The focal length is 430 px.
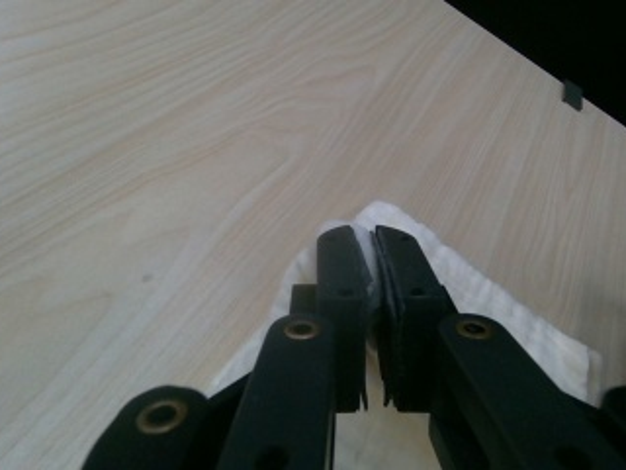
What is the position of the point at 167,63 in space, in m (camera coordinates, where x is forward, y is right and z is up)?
(0.237, -0.081, 0.095)

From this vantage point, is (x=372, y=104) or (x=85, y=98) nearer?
(x=85, y=98)

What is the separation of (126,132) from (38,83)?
0.046 metres

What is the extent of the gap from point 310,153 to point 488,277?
119 mm

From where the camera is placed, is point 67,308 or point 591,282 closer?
point 67,308

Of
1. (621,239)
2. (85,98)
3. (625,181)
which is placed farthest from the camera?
(625,181)

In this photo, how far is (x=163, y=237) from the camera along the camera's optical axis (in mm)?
178

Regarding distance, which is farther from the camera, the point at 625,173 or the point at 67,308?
the point at 625,173

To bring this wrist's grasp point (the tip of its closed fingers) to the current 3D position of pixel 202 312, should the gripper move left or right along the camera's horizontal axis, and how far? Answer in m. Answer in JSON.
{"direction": "left", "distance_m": 0.055}

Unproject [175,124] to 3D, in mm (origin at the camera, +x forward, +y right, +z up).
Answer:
(214, -69, 55)

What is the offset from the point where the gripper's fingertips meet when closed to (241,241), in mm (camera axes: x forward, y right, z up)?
(76, -44, 4)

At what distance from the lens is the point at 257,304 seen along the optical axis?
0.175 meters

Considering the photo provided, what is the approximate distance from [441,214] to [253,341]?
0.137 metres

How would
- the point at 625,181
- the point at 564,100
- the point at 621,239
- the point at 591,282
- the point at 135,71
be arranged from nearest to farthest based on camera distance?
the point at 135,71 < the point at 591,282 < the point at 621,239 < the point at 625,181 < the point at 564,100

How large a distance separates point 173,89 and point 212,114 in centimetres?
2.5

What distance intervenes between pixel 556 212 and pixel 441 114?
0.106 meters

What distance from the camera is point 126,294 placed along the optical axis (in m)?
0.160

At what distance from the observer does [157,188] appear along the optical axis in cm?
19.0

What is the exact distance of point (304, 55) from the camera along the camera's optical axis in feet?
0.942

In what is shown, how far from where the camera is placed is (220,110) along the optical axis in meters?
0.230

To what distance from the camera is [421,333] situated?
2.89 inches

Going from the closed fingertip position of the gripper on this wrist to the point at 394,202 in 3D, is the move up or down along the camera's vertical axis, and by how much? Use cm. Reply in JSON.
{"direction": "up", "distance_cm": 2.6}

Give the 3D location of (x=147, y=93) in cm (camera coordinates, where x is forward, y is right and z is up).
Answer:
(22.0, -8.5, 7.3)

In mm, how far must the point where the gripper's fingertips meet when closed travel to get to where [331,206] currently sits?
109

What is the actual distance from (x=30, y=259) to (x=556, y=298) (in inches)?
10.15

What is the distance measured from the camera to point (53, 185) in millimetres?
175

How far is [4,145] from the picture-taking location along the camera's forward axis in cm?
17.7
